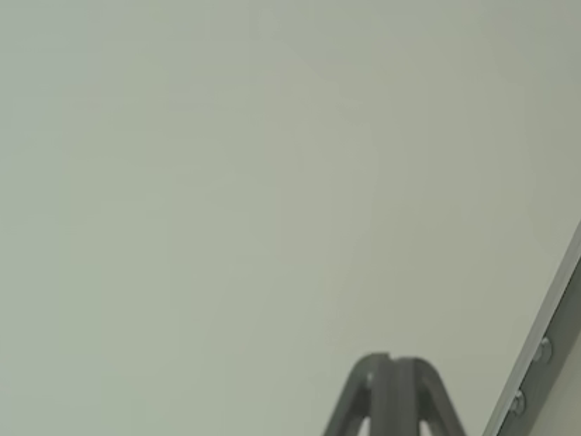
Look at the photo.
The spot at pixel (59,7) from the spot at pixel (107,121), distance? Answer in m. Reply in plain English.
Straight line: 0.102 m.

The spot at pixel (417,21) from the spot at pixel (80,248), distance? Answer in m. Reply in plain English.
Straight line: 0.398 m.

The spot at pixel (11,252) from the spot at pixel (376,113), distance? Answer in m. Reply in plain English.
Straight line: 0.387 m.

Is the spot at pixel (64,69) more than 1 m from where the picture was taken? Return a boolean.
false

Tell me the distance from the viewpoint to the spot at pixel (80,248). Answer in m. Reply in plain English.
Roughly 0.734 m.

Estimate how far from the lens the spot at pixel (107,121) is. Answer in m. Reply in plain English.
It's about 0.688 m away.

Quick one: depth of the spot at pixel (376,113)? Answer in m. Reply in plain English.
Maybe 0.695 m.

